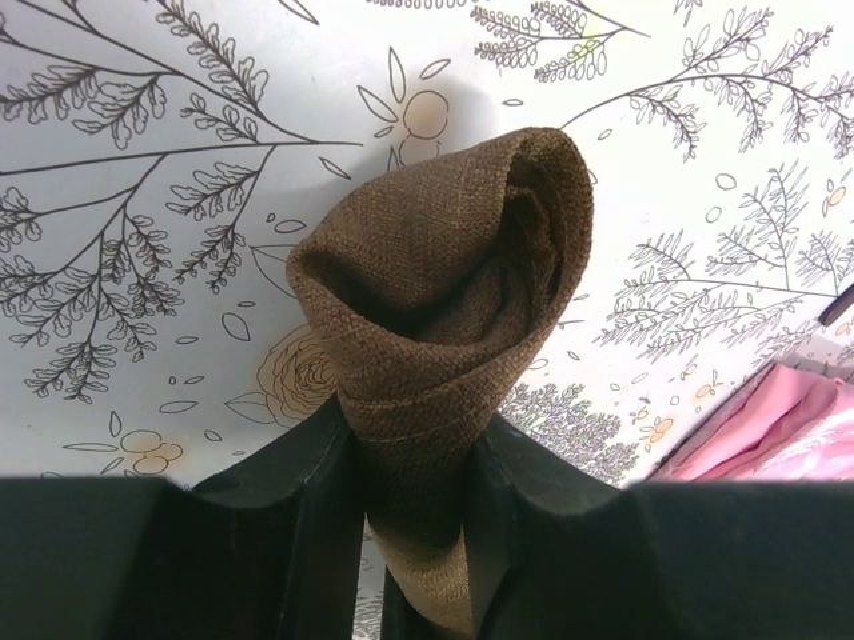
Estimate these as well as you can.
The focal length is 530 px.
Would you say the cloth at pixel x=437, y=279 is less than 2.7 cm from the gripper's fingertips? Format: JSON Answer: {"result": false}
